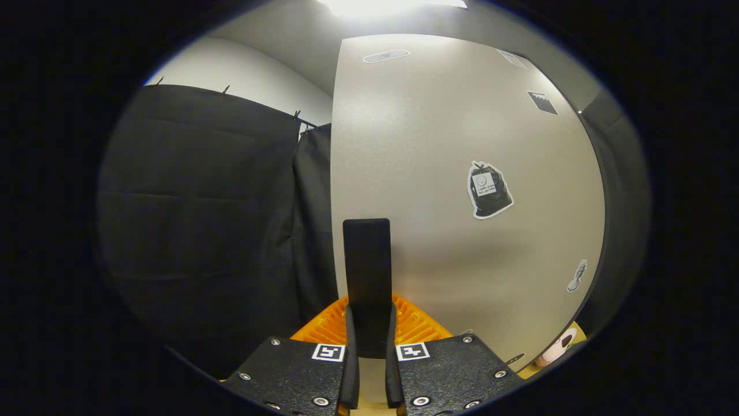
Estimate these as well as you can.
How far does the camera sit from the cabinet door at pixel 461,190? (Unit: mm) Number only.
145
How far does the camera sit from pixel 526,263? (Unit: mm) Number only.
124
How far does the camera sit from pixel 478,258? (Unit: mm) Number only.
141
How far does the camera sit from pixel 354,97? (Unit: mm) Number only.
170
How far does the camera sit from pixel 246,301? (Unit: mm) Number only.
565
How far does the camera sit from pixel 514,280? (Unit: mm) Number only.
129
